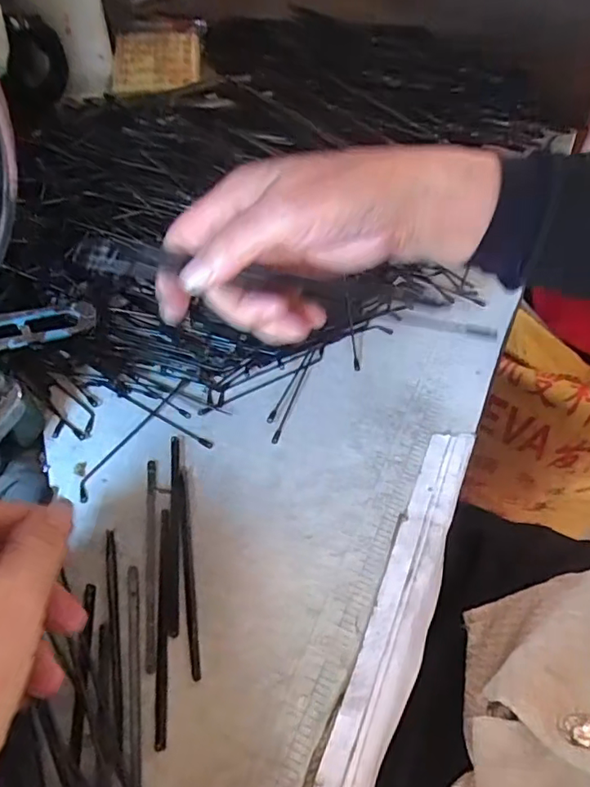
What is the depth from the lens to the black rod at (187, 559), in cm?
26.6
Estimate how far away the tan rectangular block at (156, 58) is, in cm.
48.8
